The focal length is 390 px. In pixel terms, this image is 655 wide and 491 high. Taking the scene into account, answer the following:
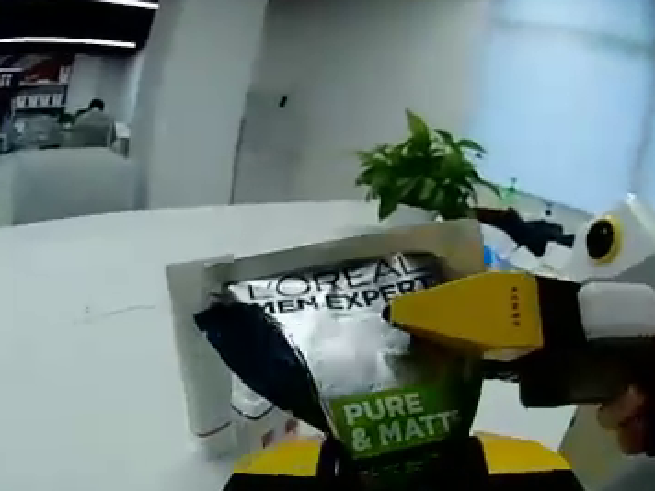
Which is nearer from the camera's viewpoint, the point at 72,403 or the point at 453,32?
the point at 72,403

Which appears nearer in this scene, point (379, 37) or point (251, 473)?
point (251, 473)

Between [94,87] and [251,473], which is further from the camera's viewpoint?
[94,87]

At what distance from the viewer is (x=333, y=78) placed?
9.415ft

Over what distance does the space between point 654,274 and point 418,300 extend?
0.13 meters

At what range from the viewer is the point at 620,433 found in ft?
0.44

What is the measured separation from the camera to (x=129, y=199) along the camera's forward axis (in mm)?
1140

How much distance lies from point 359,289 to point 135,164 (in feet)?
4.09

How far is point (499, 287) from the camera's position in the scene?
11.7 cm

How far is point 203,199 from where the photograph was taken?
9.804 ft

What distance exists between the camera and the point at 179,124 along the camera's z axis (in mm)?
2572

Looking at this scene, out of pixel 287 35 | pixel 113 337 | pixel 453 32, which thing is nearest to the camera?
pixel 113 337

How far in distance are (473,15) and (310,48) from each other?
55.77 inches

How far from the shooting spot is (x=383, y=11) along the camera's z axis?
255.4cm

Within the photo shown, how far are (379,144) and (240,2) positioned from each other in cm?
154.9

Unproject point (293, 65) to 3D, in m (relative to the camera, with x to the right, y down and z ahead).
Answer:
(-0.339, -1.568, 3.136)

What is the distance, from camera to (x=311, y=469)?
8.9cm

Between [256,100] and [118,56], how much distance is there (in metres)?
3.51

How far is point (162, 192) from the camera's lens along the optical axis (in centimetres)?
265.7

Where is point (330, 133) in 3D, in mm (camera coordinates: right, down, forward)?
(6, -865, 2924)

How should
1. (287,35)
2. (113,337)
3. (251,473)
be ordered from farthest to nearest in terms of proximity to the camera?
(287,35)
(113,337)
(251,473)

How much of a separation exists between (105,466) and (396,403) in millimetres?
312

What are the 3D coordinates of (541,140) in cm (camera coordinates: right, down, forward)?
(122.3, -63.9, 196.4)
